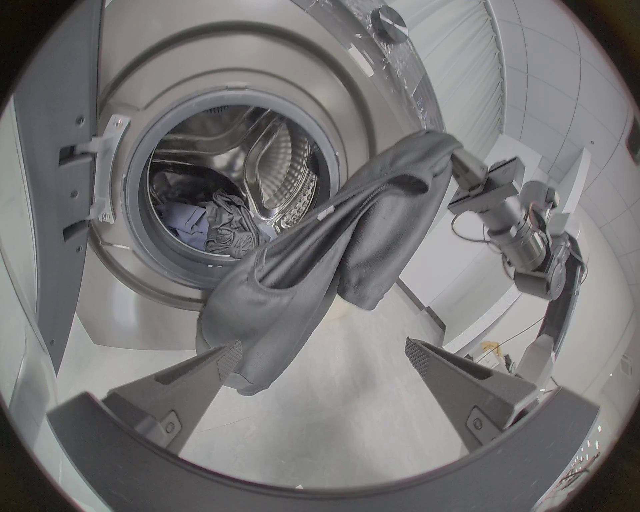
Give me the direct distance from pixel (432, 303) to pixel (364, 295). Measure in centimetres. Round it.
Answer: A straight line from pixel (432, 303) to pixel (364, 295) would be 262 cm long.
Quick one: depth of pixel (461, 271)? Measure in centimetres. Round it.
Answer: Looking through the camera, pixel (461, 271) is about 186 cm away.
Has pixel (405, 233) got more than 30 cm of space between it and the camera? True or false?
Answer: false
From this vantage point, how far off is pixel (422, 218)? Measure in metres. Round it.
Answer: Seen from the camera, pixel (422, 218) lies at a depth of 0.15 m.
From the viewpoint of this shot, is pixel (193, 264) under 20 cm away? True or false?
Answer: false
